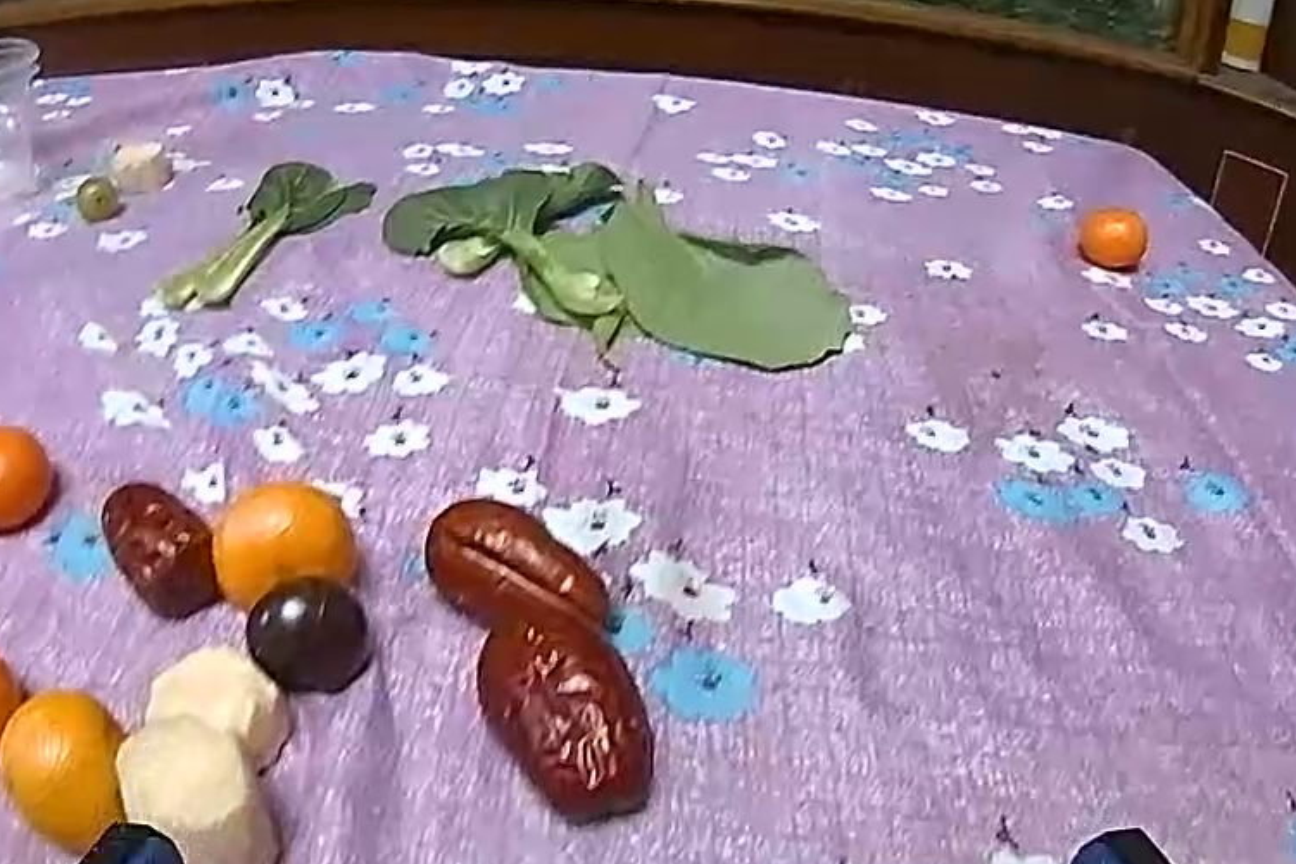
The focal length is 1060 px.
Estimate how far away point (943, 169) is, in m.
0.600
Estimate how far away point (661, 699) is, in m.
0.248
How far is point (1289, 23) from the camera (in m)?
1.271
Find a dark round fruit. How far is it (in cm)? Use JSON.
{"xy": [311, 632], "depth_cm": 23.2}
